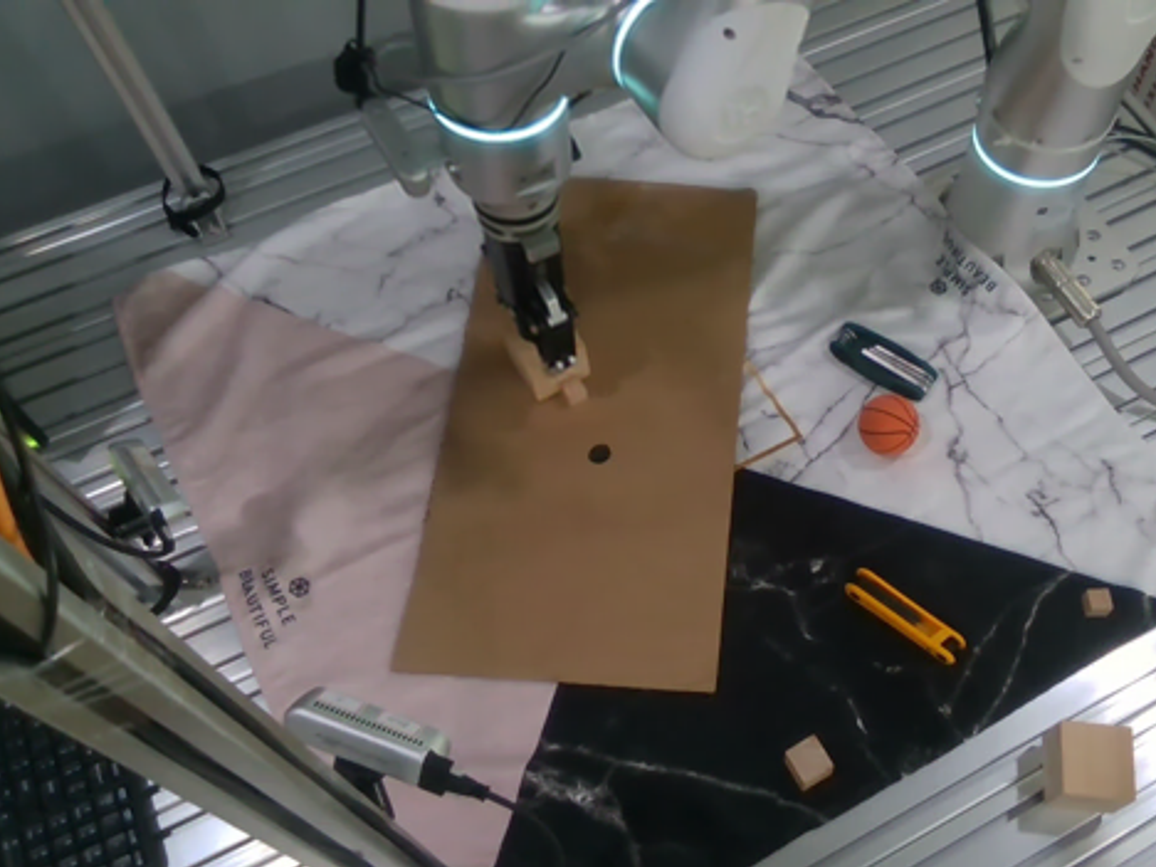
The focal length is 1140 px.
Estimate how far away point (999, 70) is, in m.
1.02
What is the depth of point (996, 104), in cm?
104.0
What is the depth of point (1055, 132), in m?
1.02
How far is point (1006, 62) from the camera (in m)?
1.01
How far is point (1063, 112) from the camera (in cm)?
99.9
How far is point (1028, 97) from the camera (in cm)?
100.2
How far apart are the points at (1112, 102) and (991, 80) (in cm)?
11.0
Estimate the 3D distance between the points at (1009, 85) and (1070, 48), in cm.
8.8
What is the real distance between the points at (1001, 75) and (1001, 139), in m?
0.06
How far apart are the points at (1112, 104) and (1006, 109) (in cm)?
9.2
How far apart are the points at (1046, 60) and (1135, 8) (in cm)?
8.6
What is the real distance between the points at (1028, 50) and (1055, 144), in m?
0.10
